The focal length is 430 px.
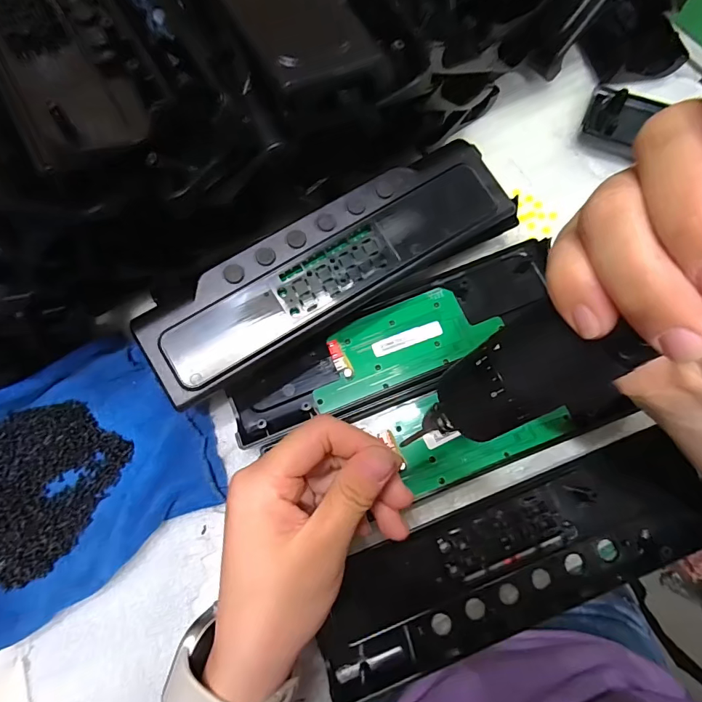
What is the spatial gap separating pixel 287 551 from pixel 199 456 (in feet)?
0.420

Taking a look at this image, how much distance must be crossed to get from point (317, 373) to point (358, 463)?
0.117 meters

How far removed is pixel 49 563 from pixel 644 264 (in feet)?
1.136

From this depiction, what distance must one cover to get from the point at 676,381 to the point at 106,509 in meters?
0.311

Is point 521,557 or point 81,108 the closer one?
point 81,108

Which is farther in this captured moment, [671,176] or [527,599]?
[527,599]

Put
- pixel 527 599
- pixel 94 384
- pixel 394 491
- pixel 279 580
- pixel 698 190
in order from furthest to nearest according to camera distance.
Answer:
pixel 94 384, pixel 527 599, pixel 394 491, pixel 279 580, pixel 698 190

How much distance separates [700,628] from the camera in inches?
35.33

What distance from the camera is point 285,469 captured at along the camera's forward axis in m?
0.186

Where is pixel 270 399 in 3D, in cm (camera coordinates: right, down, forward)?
(-5.6, 3.4, 29.8)

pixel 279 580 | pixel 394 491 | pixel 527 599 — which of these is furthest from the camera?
pixel 527 599

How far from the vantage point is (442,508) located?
271 millimetres

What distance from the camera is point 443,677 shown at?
347mm

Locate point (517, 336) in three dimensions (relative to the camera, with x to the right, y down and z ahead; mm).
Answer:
(57, -5, 148)

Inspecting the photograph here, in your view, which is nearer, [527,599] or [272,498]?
[272,498]

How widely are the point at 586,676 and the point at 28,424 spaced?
0.444m

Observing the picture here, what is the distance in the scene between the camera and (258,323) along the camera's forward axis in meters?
0.253

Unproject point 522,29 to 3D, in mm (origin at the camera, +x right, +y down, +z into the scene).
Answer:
(125, -233, 312)

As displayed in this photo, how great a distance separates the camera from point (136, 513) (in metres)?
0.269

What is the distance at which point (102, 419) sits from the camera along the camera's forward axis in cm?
29.8

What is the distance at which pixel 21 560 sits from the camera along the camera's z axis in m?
0.267

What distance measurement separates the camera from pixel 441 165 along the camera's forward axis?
28.1 cm
